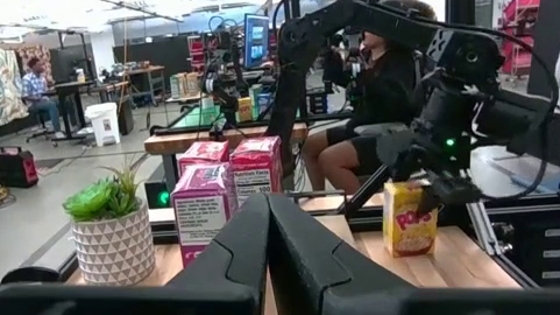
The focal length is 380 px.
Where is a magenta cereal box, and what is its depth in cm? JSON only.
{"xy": [203, 196], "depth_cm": 28.5}
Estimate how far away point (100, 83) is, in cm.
566.2
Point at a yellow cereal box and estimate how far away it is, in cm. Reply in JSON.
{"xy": [410, 229], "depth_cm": 61.4}
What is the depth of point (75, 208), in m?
0.628
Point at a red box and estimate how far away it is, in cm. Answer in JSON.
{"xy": [207, 152], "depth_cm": 39.9}
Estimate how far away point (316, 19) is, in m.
0.588
